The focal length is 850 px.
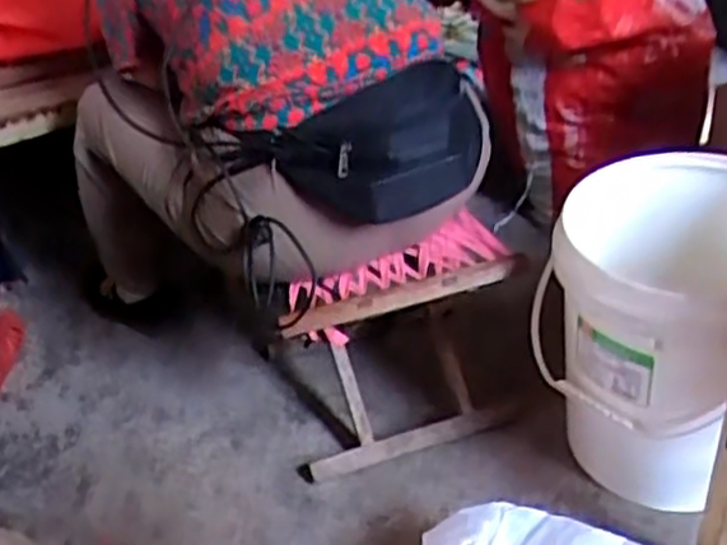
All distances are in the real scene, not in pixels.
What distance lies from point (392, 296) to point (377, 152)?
0.623 feet

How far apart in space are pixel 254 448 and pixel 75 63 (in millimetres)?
713

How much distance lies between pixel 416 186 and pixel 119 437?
2.076 feet

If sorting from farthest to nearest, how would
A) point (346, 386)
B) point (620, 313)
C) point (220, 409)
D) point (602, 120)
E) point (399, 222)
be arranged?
point (602, 120) > point (220, 409) > point (346, 386) > point (399, 222) > point (620, 313)

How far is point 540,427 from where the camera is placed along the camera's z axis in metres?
1.22

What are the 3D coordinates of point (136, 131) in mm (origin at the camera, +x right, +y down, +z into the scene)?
(-277, -172, 1034)

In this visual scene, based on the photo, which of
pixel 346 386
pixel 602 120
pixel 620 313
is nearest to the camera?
pixel 620 313

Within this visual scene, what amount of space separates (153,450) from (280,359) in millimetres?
251

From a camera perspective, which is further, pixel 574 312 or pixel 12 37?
pixel 12 37

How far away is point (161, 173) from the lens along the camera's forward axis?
1.06m

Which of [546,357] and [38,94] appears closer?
[546,357]

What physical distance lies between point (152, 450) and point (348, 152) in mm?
603

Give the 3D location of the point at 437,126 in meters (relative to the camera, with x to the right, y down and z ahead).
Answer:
(0.086, -0.169, 0.982)

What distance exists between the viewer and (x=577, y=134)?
161.2cm

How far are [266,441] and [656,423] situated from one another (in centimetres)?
57.4

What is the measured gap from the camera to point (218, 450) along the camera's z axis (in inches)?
50.23

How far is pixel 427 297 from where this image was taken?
1.06m

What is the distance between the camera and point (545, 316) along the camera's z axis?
1.06 m

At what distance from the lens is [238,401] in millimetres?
1343

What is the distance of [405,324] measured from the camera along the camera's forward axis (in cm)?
138.6

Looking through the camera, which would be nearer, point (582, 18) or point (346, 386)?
point (346, 386)

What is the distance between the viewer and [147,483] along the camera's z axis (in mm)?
1219

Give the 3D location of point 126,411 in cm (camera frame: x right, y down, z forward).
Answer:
(-37.2, 21.9, 132.7)
